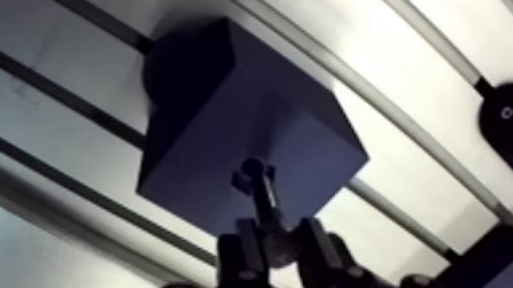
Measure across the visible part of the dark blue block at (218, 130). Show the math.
True size ≈ 10.9 cm
Edges: (143, 76), (322, 205)
Size in pixels = sqrt((322 - 143)^2 + (205 - 76)^2) = 221 px
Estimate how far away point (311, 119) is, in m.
0.206
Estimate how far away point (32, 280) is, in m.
0.342
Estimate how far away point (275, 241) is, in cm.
17.4
